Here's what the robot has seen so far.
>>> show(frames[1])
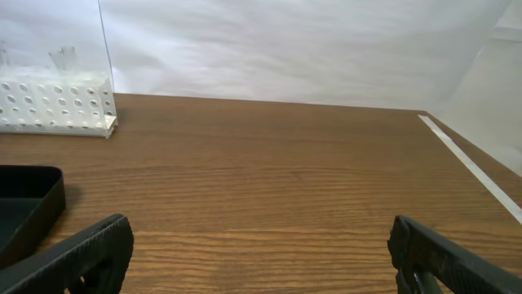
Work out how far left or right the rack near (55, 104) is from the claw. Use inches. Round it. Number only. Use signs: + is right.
-12

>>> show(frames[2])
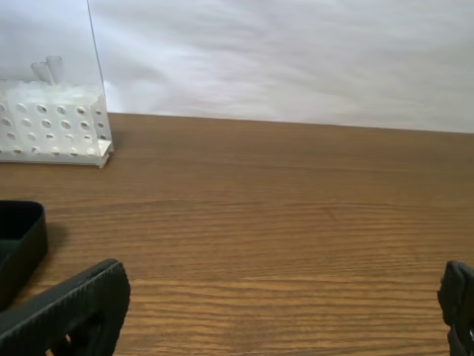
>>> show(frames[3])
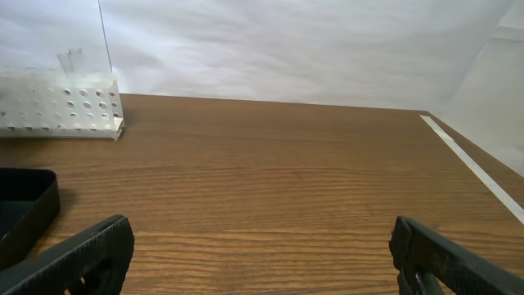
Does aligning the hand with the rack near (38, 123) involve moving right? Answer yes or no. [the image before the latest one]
no

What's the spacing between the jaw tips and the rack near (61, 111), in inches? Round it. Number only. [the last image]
17

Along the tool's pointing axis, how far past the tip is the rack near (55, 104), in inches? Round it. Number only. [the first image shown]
12

